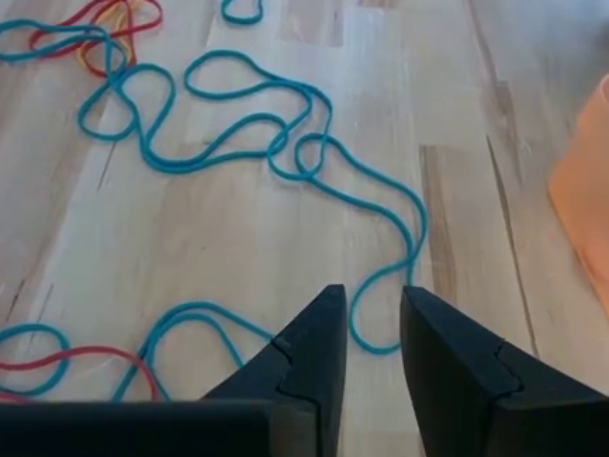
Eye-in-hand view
What distance separates the point at (263, 42) from the camera?
=> 29.8 cm
Along the viewing direction, how far away is the point at (234, 124)?
=> 25.9 cm
What distance is there between the point at (217, 321) and the point at (156, 203)?
=> 6.9 cm
The point at (156, 203) further away than the point at (2, 388)?
=> yes
